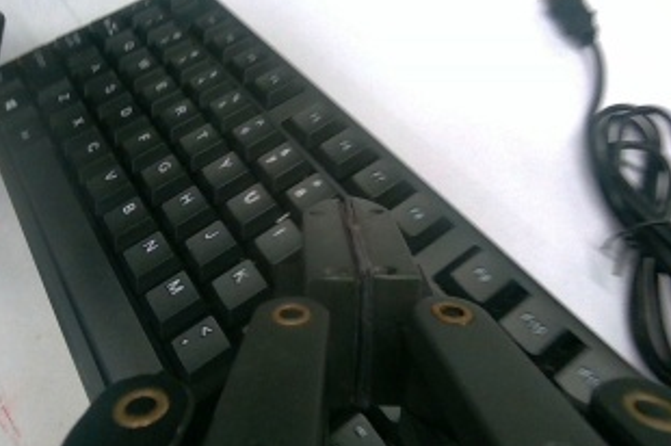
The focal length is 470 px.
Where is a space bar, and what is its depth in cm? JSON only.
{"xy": [126, 358], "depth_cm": 13.9}
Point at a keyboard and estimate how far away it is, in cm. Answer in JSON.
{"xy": [172, 141], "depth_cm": 18.7}
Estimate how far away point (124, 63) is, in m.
0.214
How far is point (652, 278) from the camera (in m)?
0.155
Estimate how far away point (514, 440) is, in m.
0.047
